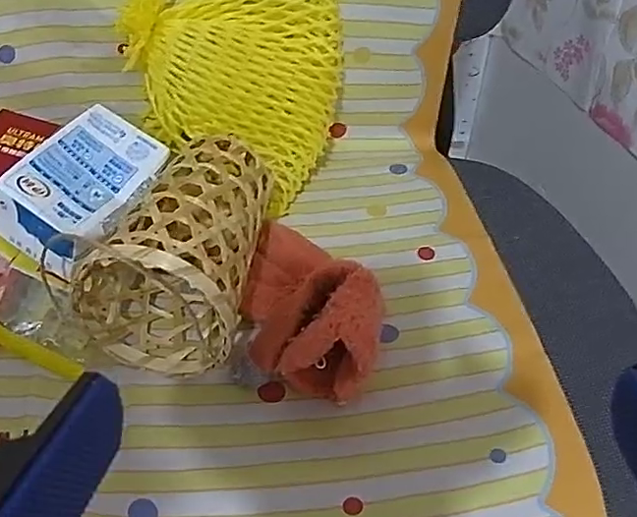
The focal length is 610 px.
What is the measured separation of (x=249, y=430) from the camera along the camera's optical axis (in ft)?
1.00

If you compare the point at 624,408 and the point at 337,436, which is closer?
the point at 624,408

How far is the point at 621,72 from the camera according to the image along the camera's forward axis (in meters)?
0.58

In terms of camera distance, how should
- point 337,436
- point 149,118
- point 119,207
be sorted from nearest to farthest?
1. point 337,436
2. point 119,207
3. point 149,118

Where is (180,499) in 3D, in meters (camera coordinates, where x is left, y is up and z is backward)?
(0.068, -0.117, -0.273)

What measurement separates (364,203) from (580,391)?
0.21 metres

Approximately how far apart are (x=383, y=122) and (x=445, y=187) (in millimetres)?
86

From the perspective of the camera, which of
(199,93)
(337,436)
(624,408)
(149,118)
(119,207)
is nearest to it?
(624,408)

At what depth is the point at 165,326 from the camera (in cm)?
35.0

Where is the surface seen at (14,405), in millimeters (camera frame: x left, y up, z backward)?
(167, -82, -295)

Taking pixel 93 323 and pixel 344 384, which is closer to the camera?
pixel 344 384

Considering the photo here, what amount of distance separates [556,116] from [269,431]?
0.58m

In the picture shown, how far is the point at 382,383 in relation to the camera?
0.33 metres

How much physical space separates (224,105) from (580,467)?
0.32 meters

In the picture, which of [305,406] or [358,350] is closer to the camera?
[358,350]

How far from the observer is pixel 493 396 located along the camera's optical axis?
31.8 cm

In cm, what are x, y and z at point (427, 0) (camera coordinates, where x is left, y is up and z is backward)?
(-8.2, 19.8, -43.2)

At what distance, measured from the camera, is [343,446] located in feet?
0.98

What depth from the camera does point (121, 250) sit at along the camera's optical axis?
27.2cm

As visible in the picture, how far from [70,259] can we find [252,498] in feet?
0.53

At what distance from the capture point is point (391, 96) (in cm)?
48.4

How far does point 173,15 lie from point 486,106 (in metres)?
0.58

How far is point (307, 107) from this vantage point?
418 mm
